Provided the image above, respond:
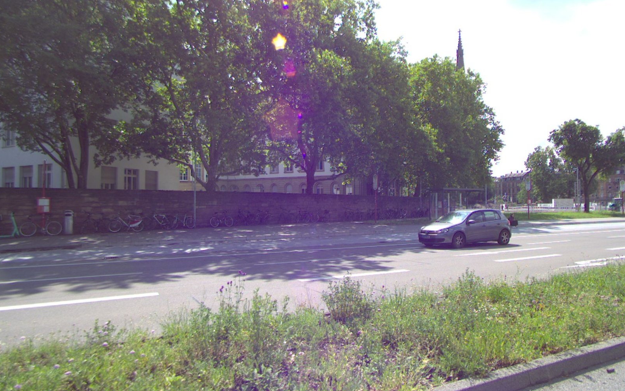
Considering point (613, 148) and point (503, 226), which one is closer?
point (503, 226)

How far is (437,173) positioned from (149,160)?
29.9 meters

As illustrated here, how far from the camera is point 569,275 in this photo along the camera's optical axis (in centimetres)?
686

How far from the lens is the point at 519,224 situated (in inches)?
1058

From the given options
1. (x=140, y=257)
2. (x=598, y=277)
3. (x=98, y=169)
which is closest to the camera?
(x=598, y=277)

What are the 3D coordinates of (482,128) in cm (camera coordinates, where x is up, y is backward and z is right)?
(663, -4020, 1766)

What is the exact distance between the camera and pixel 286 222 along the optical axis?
2543cm

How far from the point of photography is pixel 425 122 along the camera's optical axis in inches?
1378

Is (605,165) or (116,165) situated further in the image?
(605,165)

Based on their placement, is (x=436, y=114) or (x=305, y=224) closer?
(x=305, y=224)

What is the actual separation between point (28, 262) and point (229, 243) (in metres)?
7.10

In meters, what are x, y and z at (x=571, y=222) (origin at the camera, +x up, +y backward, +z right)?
(-1.97, -29.17, 19.44)

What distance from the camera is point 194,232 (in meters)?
18.7

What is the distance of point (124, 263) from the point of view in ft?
34.6

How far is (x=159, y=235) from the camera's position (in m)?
17.5

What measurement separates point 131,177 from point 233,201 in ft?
37.9

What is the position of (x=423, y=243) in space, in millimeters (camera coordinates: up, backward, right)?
(-1852, -15457, 4423)

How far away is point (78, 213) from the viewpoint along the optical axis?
1976cm

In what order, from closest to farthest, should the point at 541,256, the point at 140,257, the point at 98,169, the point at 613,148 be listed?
the point at 541,256
the point at 140,257
the point at 98,169
the point at 613,148

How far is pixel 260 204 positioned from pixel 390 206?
1717 centimetres

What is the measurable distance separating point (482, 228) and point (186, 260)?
1136 centimetres

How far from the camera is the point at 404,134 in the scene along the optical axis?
2920 centimetres

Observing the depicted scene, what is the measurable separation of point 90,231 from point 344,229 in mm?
13027
